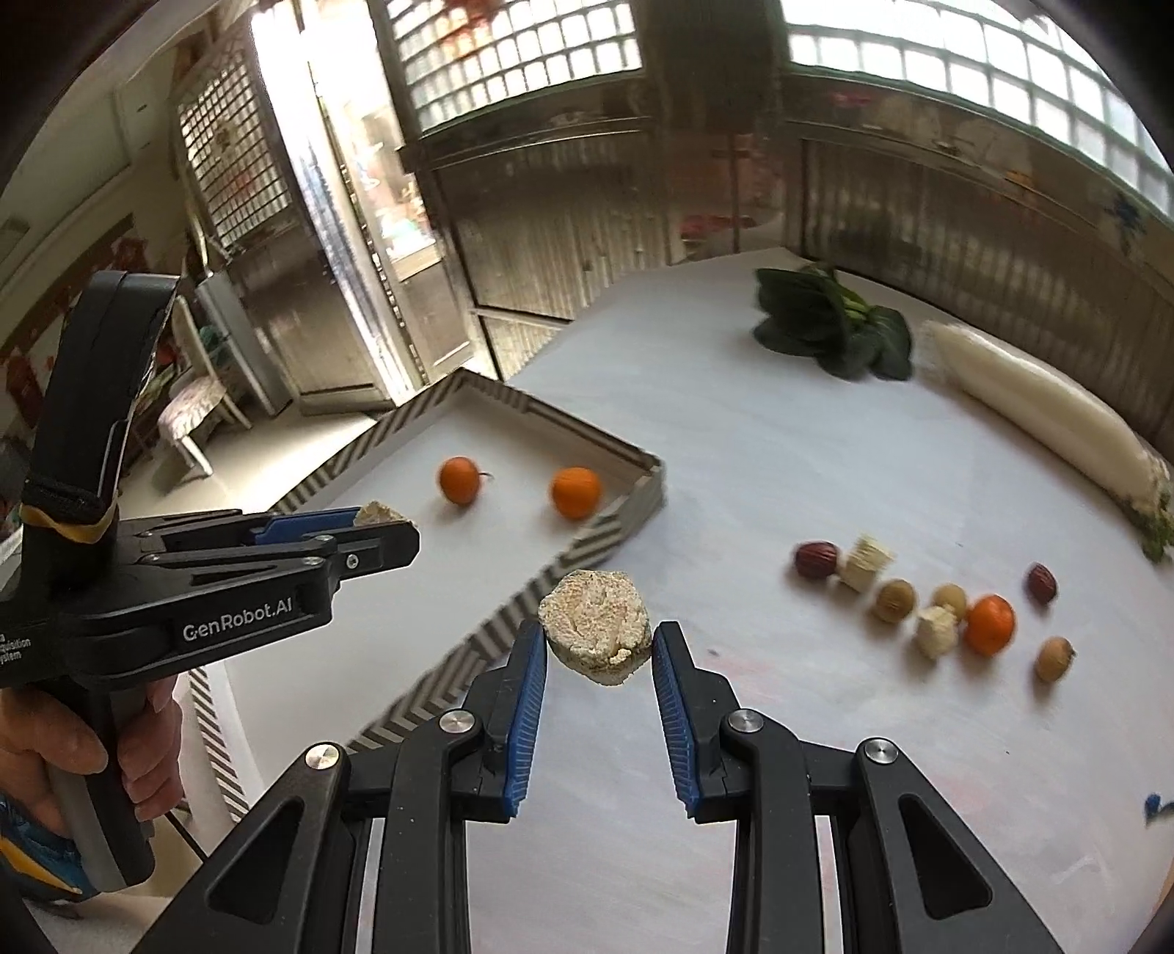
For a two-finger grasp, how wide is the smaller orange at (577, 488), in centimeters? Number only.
3.1

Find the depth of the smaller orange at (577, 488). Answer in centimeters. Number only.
27.1

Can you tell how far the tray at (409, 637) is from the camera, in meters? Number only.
0.249

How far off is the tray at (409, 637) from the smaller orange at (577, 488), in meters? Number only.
0.135

